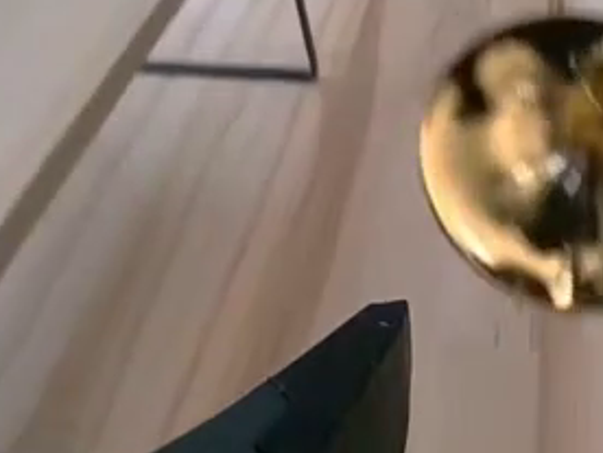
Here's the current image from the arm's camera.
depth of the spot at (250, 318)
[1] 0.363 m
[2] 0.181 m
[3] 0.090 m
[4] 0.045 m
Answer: [1]
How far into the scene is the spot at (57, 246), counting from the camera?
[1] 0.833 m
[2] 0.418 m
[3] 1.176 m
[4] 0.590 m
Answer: [2]
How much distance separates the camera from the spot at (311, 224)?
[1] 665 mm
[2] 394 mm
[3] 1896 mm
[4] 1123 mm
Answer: [2]
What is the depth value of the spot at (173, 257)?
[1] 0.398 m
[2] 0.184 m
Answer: [1]
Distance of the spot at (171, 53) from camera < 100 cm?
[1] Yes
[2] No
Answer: [1]
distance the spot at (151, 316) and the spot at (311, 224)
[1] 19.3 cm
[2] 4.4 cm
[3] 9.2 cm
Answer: [3]
